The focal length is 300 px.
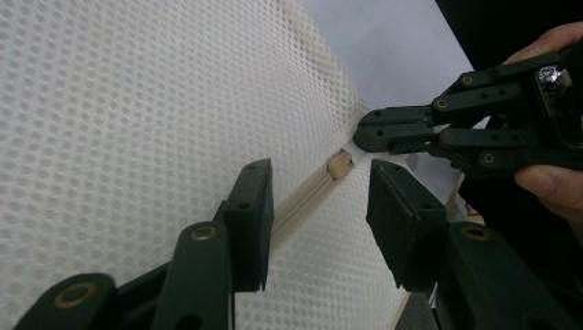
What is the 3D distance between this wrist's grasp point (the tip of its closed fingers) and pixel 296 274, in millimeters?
49

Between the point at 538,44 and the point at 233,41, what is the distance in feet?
0.572

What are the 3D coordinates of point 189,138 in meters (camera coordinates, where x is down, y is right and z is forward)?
(-0.012, -0.044, 0.127)

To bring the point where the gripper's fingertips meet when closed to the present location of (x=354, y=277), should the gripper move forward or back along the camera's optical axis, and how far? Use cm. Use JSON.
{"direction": "forward", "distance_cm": 4.1}

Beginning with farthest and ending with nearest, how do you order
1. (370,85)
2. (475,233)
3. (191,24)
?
1. (370,85)
2. (191,24)
3. (475,233)

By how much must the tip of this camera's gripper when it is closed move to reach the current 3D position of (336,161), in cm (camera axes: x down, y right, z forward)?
(-1.0, 1.5, 5.3)

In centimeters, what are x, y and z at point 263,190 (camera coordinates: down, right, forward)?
(0.7, -0.8, 8.3)

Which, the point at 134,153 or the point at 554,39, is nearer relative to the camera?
the point at 134,153

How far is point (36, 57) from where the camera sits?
103 mm

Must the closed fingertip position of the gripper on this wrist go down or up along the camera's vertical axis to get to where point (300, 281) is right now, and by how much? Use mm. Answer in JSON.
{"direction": "down", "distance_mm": 46}

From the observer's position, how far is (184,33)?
13.8 cm

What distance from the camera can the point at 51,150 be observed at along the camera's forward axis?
0.100 m

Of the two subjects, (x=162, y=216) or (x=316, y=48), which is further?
(x=316, y=48)

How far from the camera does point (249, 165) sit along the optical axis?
9.9 centimetres

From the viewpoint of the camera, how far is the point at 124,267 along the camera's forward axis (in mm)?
87

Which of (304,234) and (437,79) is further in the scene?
(437,79)

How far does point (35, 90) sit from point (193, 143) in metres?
0.055

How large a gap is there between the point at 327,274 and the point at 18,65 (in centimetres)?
14.7

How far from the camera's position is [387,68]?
0.231 metres

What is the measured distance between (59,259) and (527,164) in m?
0.200

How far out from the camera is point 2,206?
0.292 ft

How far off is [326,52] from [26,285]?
0.164 metres

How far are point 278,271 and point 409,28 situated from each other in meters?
0.241

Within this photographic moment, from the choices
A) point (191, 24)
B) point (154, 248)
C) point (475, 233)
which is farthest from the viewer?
point (191, 24)

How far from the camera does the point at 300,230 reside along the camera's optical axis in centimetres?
14.5

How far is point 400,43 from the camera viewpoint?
0.249 meters

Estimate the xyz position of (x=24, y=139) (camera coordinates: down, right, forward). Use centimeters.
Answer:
(-0.8, -8.7, 9.6)
